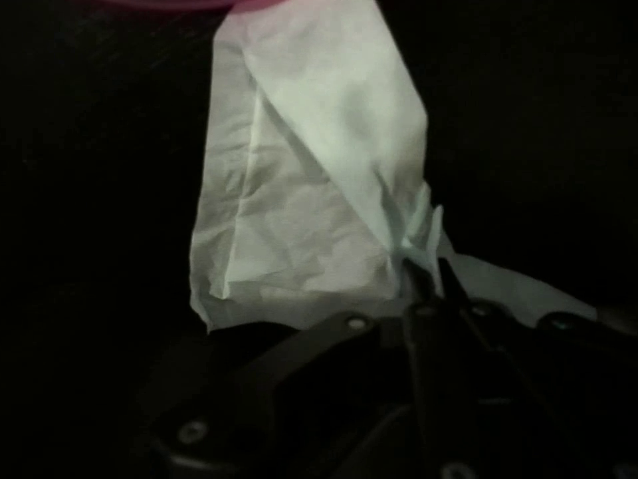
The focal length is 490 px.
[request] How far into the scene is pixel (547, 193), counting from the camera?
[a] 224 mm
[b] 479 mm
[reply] a
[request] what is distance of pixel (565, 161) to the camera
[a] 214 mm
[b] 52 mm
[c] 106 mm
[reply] a
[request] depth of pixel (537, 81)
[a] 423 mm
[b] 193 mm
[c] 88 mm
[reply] b
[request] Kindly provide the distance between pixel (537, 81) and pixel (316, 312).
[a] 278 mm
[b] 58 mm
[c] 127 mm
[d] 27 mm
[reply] c
